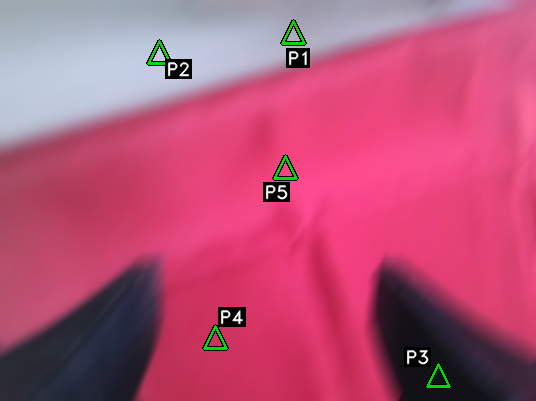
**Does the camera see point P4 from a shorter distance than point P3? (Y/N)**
N

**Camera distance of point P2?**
27.3 centimetres

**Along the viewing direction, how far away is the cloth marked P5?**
30.2 centimetres

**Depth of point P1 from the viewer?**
29.8 centimetres

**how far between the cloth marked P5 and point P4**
13.2 centimetres

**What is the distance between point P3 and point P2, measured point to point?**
25.1 centimetres

